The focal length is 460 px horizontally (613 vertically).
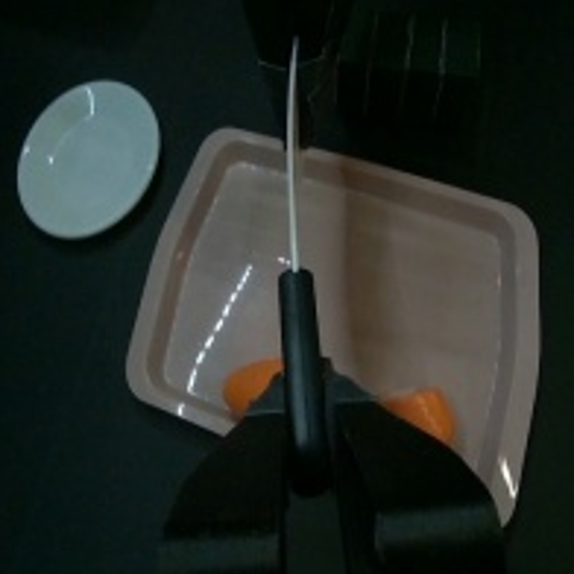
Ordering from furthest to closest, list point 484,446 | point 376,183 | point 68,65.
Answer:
1. point 68,65
2. point 376,183
3. point 484,446

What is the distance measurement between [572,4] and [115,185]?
1.116ft

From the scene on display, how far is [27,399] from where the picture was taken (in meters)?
0.269

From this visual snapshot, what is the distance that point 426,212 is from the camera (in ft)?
0.939

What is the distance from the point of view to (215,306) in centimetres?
27.8

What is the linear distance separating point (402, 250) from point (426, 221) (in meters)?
0.022

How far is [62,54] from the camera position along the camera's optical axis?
36.4 cm

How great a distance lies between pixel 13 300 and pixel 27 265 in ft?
0.064

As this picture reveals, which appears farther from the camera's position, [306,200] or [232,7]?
[232,7]

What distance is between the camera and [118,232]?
0.994 ft

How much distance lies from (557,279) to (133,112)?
28.9 centimetres

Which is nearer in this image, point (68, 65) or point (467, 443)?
point (467, 443)

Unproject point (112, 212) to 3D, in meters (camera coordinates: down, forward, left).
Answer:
(-0.036, 0.300, 0.112)

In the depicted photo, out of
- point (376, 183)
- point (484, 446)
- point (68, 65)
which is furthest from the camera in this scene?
point (68, 65)

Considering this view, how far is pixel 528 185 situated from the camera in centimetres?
28.9

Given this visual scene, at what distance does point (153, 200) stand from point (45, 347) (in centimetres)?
9.6

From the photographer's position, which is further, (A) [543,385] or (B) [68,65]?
(B) [68,65]

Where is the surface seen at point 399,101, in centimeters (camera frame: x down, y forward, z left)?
(-9.1, 30.3, -7.4)

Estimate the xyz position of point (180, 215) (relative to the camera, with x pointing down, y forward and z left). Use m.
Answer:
(-0.033, 0.291, 0.067)

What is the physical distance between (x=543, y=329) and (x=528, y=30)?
0.578ft

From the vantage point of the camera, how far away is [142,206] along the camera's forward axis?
1.013 feet

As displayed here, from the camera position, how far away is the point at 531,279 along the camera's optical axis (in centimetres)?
25.7

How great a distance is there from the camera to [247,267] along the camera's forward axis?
0.285m
